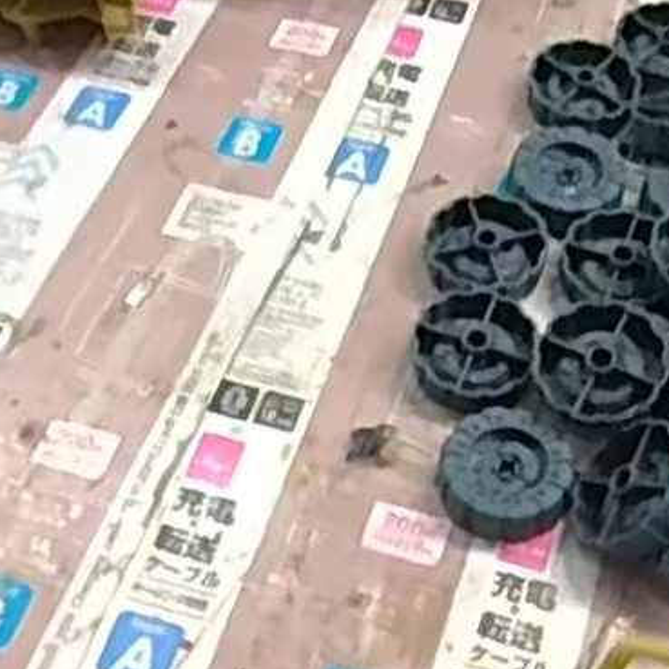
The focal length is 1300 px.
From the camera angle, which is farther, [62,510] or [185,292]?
[185,292]

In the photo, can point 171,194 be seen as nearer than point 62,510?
No

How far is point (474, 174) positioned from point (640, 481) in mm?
144

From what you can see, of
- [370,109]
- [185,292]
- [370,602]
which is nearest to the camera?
[370,602]

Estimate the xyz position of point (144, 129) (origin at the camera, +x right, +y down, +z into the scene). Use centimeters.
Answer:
(-6.7, -7.2, 47.7)

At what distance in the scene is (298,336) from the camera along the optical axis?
0.417 m

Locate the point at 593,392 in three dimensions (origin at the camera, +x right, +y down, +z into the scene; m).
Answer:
(0.076, 0.017, 0.376)

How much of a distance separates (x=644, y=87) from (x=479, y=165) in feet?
0.219

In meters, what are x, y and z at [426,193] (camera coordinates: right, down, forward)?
(0.032, -0.048, 0.451)

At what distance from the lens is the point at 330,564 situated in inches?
14.47

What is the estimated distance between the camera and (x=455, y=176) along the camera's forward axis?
0.455m

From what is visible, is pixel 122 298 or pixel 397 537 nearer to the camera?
pixel 397 537

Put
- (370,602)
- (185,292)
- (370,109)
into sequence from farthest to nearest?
(370,109)
(185,292)
(370,602)

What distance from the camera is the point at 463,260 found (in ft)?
1.376

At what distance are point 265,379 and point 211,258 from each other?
5.3cm

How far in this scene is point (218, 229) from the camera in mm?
445

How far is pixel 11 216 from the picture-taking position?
1.502 ft

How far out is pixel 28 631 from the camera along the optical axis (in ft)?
1.179

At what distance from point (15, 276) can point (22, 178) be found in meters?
0.045

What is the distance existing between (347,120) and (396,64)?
33mm

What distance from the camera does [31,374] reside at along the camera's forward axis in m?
0.415

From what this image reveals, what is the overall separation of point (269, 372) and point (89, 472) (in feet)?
0.204

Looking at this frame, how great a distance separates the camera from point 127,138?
1.563 ft
